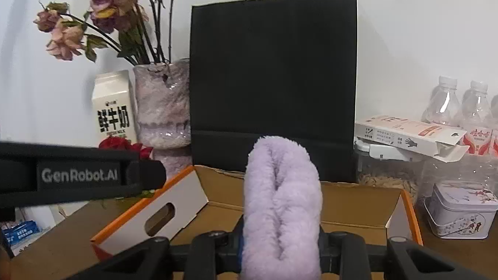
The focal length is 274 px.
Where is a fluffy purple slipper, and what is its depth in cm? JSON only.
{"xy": [282, 215], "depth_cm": 10.5}
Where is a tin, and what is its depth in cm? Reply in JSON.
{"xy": [461, 208], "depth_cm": 31.5}
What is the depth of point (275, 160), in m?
0.14
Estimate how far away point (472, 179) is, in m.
0.37
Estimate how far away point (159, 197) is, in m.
0.34
